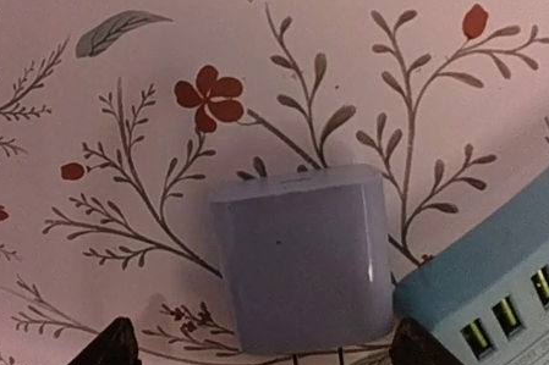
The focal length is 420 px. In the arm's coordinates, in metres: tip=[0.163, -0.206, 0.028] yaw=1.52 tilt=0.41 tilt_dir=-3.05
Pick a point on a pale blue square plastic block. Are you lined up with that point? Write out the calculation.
Pale blue square plastic block: at (303, 238)
Spot straight below the gripper: (264, 344)
Error right in the picture ≈ 0.009 m
Error up in the picture ≈ 0.027 m
Picture right, in the arm's axes = (cos(yaw), sin(yaw)) = (cos(1.52), sin(1.52)) = (0.051, 0.999)
Picture up, in the arm's axes = (-sin(yaw), cos(yaw)) = (-0.999, 0.051)
Move = error right × picture right + error up × picture up = 0.009 × (0.051, 0.999) + 0.027 × (-0.999, 0.051) = (-0.027, 0.010) m
Goal = tip + move = (0.163, -0.206) + (-0.027, 0.010) = (0.136, -0.196) m
Length of the move = √((-0.027)² + 0.010²) = 0.029 m
Lined up (within 0.02 m)? 0.029 ≥ 0.02, so no
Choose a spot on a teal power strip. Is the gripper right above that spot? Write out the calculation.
Teal power strip: at (531, 294)
Spot straight below the gripper: (264, 344)
Error right in the picture ≈ 0.068 m
Error up in the picture ≈ 0.011 m
Picture right, in the arm's axes = (cos(yaw), sin(yaw)) = (cos(1.52), sin(1.52)) = (0.051, 0.999)
Picture up, in the arm's axes = (-sin(yaw), cos(yaw)) = (-0.999, 0.051)
Move = error right × picture right + error up × picture up = 0.068 × (0.051, 0.999) + 0.011 × (-0.999, 0.051) = (-0.008, 0.068) m
Goal = tip + move = (0.163, -0.206) + (-0.008, 0.068) = (0.155, -0.138) m
Length of the move = √((-0.008)² + 0.068²) = 0.068 m
Lined up (within 0.02 m)? 0.068 ≥ 0.02, so no
